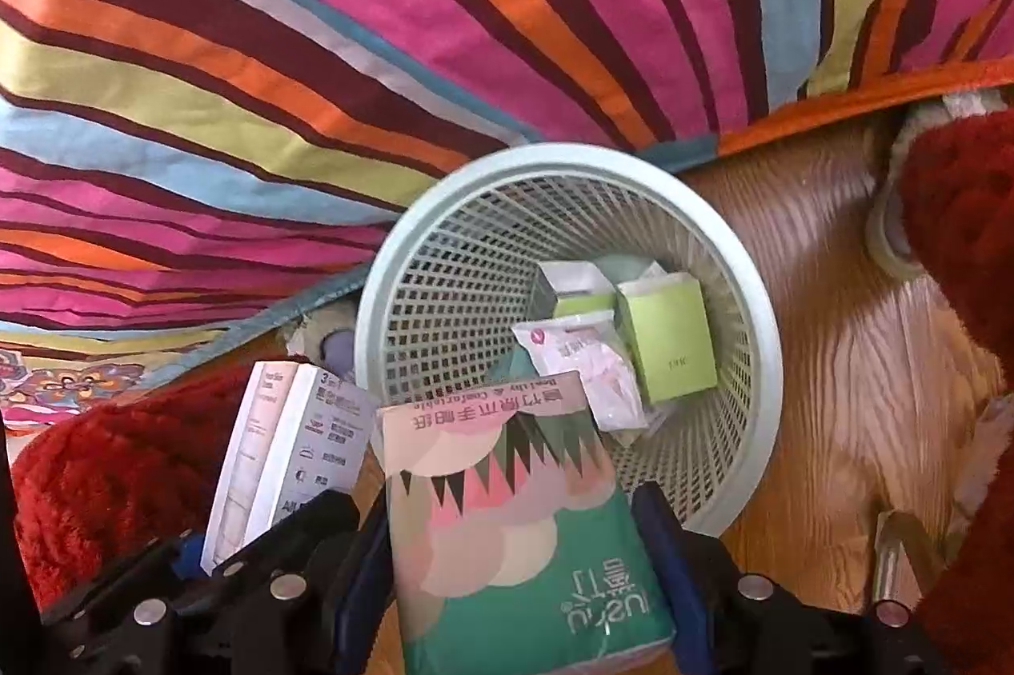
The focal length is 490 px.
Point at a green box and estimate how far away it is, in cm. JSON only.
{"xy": [667, 338], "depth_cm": 34.0}
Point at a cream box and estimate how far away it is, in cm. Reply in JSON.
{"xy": [290, 450], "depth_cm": 13.5}
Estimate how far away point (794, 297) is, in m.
0.393
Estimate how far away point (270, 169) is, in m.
0.201
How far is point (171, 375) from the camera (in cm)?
55.8
